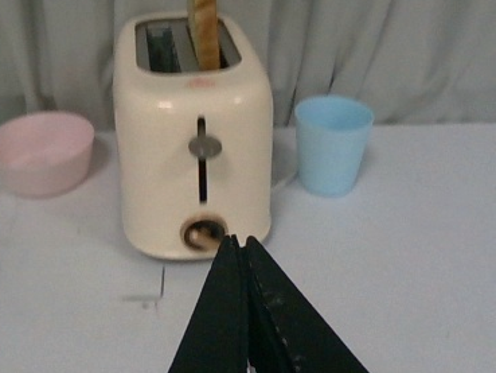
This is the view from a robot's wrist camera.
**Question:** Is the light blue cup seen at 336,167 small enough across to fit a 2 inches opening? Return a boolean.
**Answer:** False

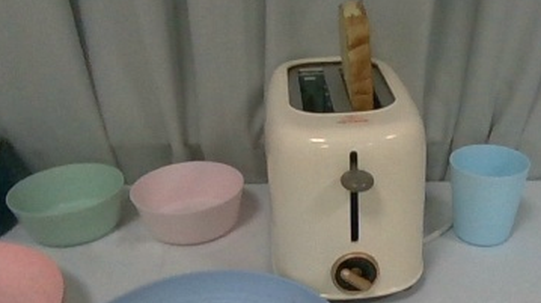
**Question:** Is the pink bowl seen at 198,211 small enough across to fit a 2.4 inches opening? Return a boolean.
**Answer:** False

